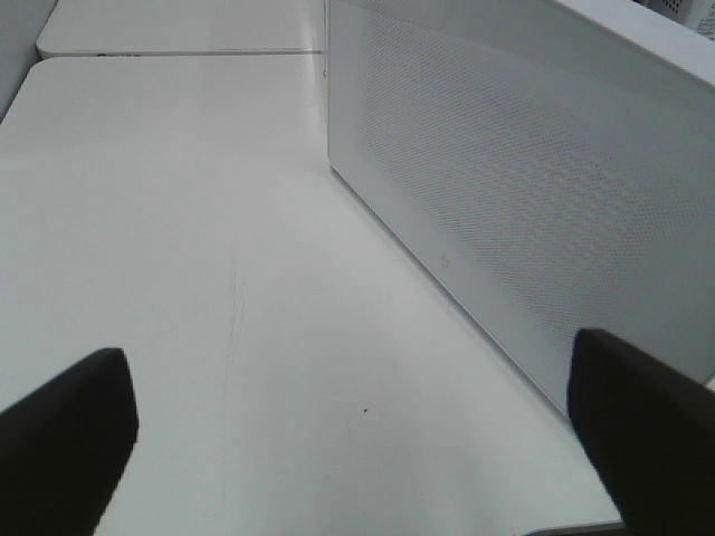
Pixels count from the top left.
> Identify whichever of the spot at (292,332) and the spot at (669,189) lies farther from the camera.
the spot at (292,332)
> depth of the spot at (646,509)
~3.8in
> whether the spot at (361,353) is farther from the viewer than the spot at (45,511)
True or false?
true
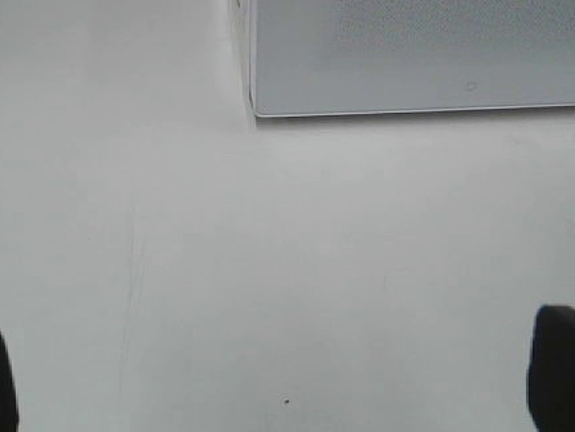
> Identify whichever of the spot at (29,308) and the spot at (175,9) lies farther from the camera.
the spot at (175,9)
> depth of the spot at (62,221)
~18.3in
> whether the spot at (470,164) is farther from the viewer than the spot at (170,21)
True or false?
false
